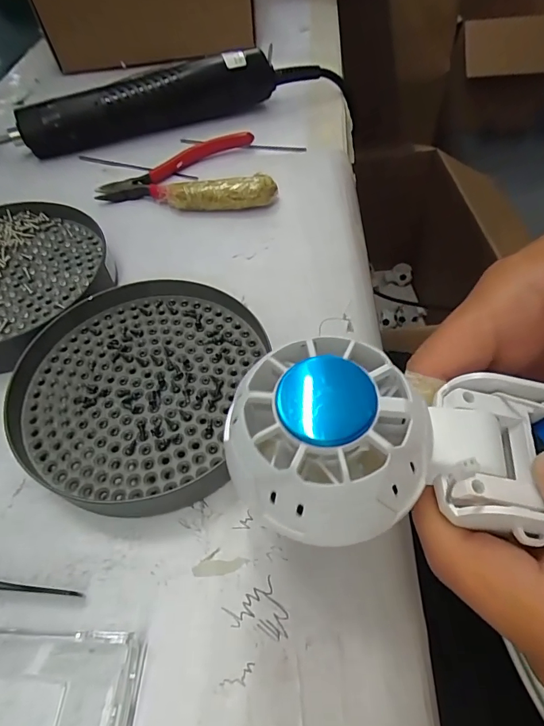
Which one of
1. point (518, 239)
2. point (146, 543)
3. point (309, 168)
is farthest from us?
point (518, 239)

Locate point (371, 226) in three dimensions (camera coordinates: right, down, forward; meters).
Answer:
(0.274, -0.372, 1.153)

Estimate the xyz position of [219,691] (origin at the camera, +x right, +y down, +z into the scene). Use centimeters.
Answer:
(-1.7, 10.6, 13.4)

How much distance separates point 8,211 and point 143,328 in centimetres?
13.3

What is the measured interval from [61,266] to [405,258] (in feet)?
3.885

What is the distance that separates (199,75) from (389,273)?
1019 millimetres

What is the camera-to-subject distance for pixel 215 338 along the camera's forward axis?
0.679ft

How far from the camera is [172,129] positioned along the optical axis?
0.351 meters

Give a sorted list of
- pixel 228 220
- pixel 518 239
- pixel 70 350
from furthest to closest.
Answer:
pixel 518 239 > pixel 228 220 > pixel 70 350

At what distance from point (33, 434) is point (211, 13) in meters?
0.495

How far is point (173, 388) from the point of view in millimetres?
192

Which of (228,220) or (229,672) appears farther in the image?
(228,220)

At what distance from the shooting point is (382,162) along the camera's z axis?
101.8 cm

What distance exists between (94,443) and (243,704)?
0.110 meters

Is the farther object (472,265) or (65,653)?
(472,265)

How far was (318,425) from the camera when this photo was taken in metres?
0.111

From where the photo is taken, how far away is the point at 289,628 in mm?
143

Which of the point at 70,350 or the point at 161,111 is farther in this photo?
the point at 161,111

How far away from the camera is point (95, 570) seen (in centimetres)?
15.8

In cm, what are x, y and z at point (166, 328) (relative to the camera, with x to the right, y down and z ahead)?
(-5.3, -1.7, 21.3)

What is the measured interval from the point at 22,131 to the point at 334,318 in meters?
0.272

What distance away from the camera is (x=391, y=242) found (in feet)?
3.966

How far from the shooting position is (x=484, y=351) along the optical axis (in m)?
0.140
